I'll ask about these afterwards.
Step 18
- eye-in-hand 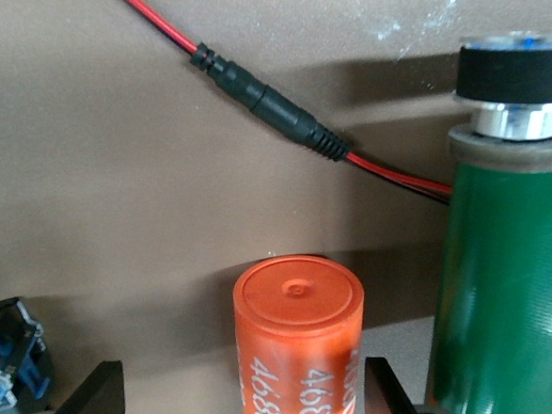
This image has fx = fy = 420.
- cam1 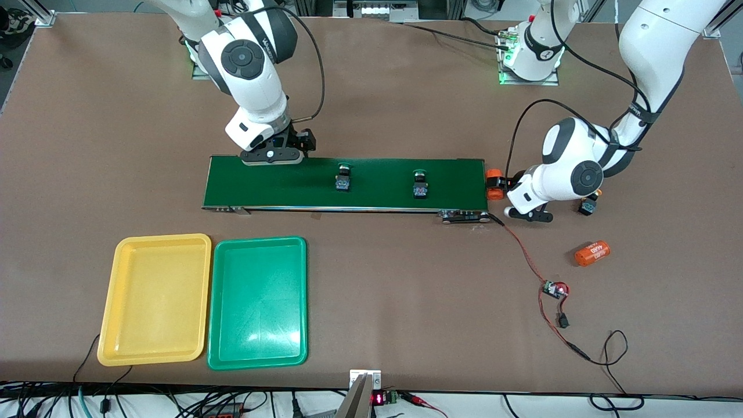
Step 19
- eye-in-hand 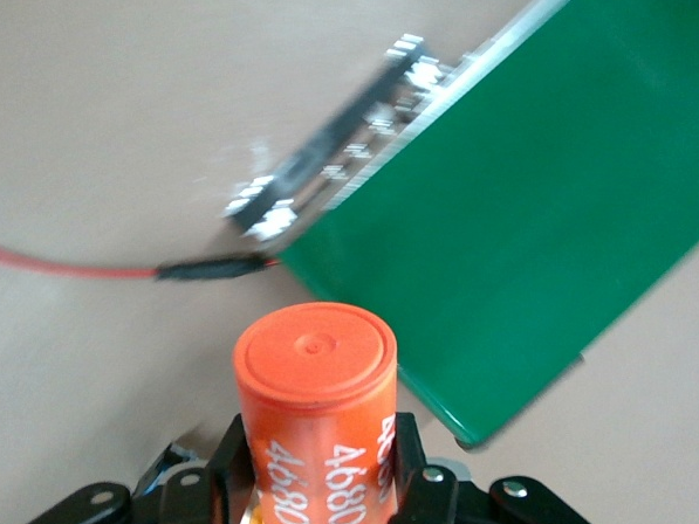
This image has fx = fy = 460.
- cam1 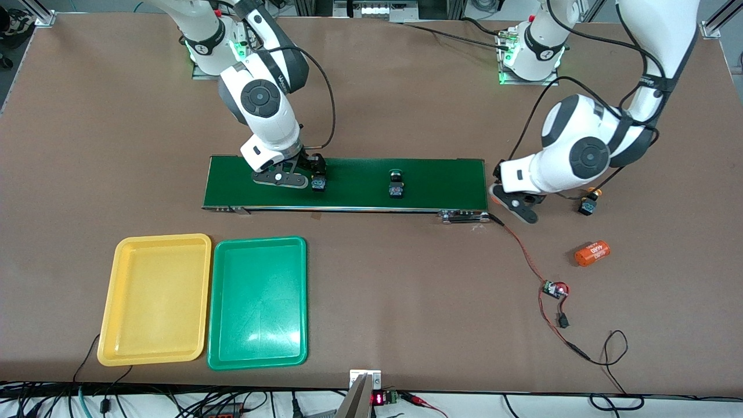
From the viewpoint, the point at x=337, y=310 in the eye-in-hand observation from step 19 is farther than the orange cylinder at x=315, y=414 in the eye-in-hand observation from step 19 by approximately 2.9 centimetres.
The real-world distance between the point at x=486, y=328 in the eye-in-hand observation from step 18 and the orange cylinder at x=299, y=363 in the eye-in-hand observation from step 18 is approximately 5.6 centimetres.
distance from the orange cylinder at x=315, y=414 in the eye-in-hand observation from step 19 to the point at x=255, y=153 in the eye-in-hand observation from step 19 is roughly 17.3 centimetres
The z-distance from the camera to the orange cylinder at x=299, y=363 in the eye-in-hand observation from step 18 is 13.1 centimetres.
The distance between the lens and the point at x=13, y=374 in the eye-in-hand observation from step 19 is 24.8 centimetres.
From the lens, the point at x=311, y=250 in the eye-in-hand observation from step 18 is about 16.7 centimetres away.
